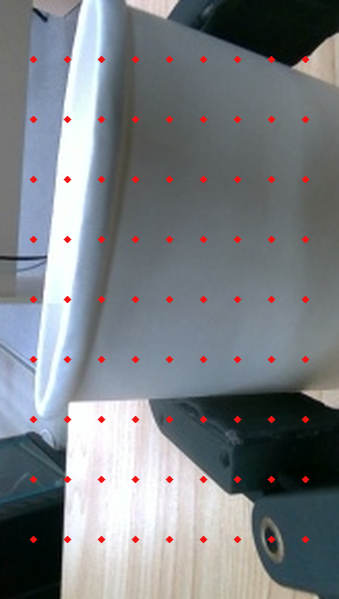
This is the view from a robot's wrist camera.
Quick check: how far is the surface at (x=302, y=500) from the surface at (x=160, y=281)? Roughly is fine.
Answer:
0.03 metres
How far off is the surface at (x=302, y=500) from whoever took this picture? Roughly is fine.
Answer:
0.06 metres
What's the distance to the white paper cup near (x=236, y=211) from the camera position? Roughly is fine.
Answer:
0.06 metres
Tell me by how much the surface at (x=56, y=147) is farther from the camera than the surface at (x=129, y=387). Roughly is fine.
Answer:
1.86 metres
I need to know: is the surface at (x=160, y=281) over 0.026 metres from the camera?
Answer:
yep
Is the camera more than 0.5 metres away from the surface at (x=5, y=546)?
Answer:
yep
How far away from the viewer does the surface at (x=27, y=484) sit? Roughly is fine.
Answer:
1.58 metres
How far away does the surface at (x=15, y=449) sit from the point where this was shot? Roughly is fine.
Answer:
1.87 metres
